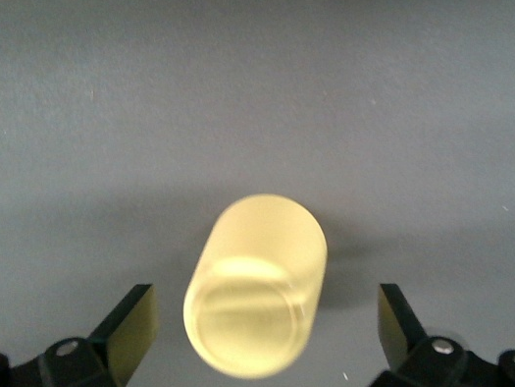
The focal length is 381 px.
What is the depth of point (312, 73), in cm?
23.1
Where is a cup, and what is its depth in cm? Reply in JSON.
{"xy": [254, 284], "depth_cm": 16.0}
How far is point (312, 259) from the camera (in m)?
0.19
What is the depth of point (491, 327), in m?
0.25
